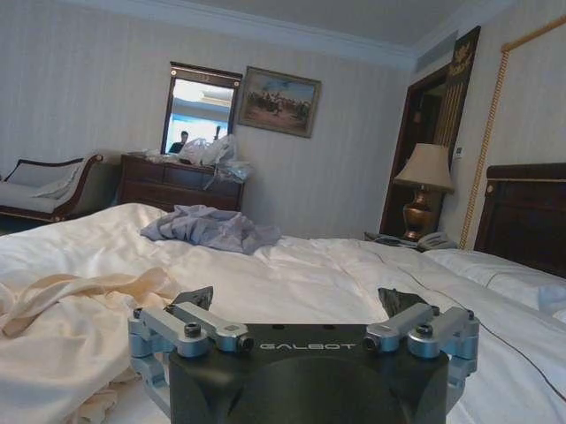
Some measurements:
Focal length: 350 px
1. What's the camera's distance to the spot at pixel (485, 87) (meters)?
Approximately 2.388 meters
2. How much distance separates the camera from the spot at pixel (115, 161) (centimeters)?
Approximately 316.7 centimeters
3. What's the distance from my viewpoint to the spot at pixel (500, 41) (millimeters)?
Approximately 2317 millimeters
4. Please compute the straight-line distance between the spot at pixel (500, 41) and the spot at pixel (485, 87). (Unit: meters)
Approximately 0.298 meters
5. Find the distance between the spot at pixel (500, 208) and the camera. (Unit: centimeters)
Approximately 198.0 centimeters
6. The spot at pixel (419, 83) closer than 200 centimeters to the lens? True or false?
False
